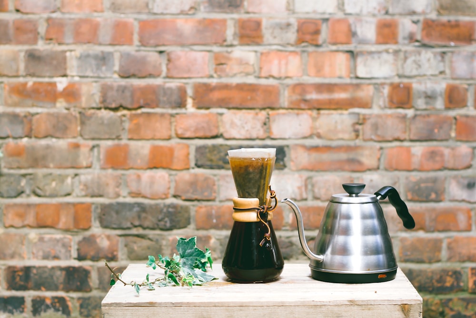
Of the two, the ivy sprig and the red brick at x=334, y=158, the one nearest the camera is the ivy sprig.
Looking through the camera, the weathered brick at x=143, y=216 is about 1.73m away.
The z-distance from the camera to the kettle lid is 1.46m.
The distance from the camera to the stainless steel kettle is 1.42m.
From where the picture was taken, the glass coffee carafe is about 1.43m away.
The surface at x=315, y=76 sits 1.72m from the camera.
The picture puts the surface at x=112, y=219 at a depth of 1.74m.
